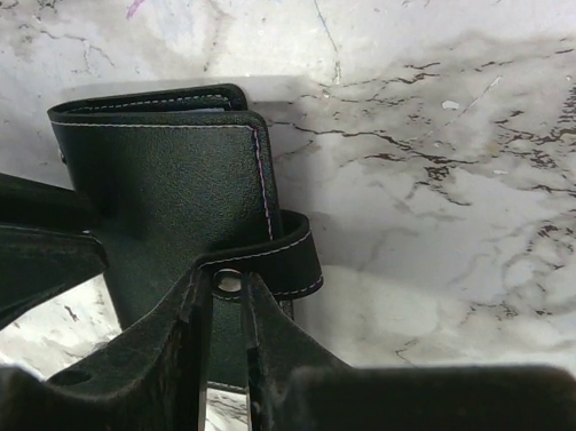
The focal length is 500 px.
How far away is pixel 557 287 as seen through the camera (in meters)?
0.136

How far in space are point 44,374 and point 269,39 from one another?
243 mm

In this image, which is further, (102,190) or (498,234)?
(102,190)

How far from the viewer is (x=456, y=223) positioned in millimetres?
138

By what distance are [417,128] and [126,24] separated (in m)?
0.088

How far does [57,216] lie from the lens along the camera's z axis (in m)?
0.157

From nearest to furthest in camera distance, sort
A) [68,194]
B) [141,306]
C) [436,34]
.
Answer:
[436,34] → [68,194] → [141,306]

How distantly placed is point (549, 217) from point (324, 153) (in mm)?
58

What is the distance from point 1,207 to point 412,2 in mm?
129

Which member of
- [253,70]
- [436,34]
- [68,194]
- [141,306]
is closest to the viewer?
[436,34]

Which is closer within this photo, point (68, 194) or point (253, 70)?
point (253, 70)

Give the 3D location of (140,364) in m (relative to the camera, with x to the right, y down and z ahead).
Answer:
(-0.024, 0.024, 0.077)

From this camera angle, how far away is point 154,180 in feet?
0.486

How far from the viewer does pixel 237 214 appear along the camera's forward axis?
0.142 m

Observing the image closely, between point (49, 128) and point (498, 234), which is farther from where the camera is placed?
point (49, 128)

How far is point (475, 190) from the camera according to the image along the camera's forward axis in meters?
0.131

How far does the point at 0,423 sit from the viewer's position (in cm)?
3.0

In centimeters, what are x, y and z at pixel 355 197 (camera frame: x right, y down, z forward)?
(1.9, -0.5, 14.5)

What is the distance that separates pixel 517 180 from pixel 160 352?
0.094 meters

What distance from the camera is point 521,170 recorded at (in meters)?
0.125

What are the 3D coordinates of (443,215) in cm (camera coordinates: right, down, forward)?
(4.1, 0.0, 13.8)

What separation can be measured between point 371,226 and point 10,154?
0.479ft

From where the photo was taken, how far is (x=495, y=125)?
0.399 feet
